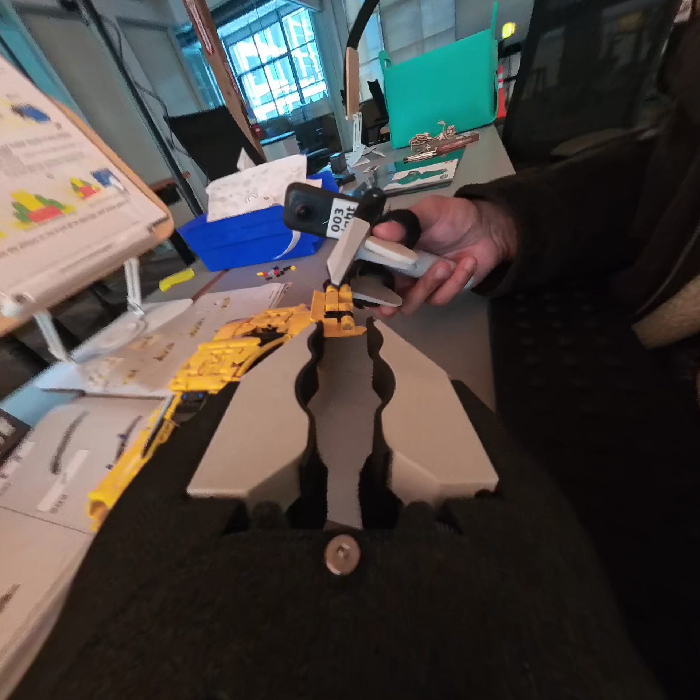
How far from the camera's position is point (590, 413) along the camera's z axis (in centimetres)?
18.2

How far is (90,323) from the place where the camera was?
2.369 m

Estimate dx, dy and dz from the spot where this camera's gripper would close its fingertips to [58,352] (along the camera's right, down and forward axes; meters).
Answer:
(-0.434, 0.018, 0.285)

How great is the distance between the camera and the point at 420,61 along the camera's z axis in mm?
1046

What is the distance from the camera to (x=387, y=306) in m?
0.241

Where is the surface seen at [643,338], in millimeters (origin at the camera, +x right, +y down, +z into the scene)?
(245, -9, 245)

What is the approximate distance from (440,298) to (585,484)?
16.9 centimetres

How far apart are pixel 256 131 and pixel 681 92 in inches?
188.15

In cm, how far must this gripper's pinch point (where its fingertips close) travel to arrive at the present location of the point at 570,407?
15.4

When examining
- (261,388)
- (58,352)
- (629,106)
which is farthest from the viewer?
(629,106)

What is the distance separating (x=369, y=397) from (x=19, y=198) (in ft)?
1.591

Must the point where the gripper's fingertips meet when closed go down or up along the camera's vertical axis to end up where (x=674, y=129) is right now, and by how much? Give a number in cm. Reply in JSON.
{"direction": "up", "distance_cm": 14.2}

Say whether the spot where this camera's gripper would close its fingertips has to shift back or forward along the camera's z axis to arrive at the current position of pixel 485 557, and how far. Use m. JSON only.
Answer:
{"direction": "back", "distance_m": 0.103}

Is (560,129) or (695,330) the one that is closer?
(695,330)

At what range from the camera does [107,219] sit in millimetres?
420

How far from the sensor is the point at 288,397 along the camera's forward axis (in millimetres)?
87

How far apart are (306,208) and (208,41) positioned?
15.513 feet

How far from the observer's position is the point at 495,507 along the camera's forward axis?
0.060 metres

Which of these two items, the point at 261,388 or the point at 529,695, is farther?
the point at 261,388

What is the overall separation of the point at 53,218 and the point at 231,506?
0.515m

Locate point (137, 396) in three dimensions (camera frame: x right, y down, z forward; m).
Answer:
(-0.248, 0.054, 0.343)

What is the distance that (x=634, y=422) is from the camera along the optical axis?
171mm

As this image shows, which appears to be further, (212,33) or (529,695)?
(212,33)

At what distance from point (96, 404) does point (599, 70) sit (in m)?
1.414

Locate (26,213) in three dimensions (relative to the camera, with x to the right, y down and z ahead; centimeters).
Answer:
(-39.3, -16.6, 35.7)

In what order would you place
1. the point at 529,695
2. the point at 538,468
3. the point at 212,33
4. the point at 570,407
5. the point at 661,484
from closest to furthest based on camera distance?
the point at 529,695 < the point at 538,468 < the point at 661,484 < the point at 570,407 < the point at 212,33

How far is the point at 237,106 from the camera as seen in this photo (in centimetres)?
360.7
